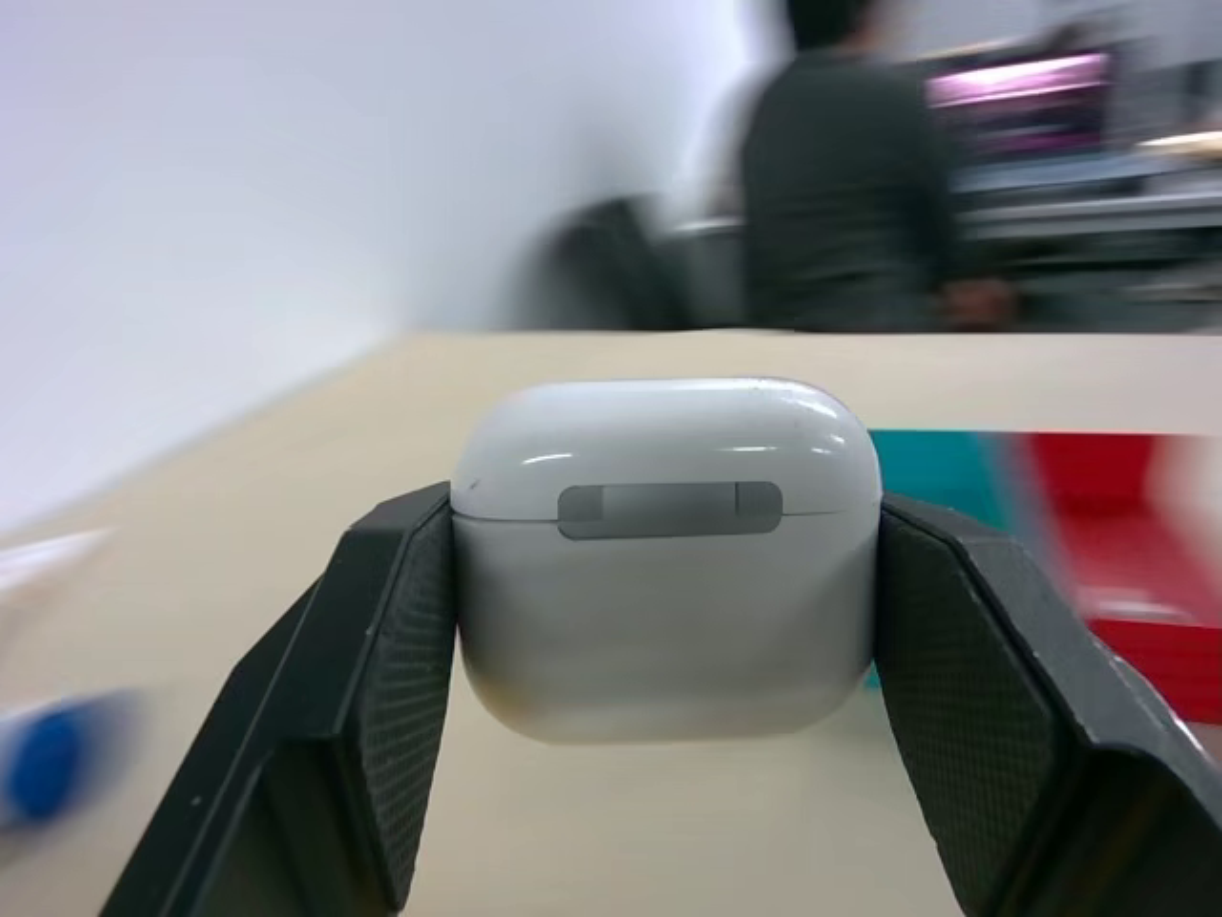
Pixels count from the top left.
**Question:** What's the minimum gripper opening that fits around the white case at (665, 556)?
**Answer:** 1.9 in.

